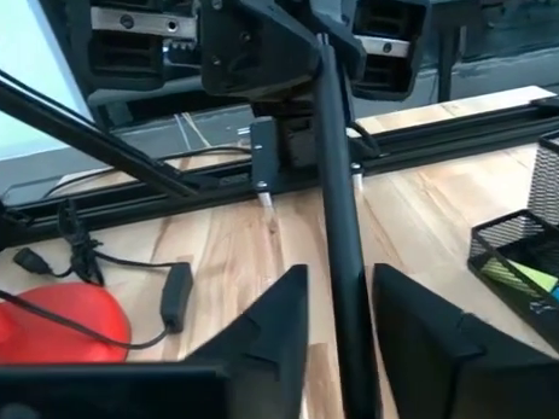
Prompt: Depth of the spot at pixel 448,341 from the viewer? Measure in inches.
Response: 2.4 in.

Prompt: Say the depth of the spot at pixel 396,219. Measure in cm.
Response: 38.0 cm.

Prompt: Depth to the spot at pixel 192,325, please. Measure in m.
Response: 0.312 m.

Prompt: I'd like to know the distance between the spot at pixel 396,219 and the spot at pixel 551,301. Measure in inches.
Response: 6.3 in.

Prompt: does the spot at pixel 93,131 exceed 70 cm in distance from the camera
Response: No.

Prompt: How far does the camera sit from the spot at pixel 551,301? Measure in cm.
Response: 24.3 cm.

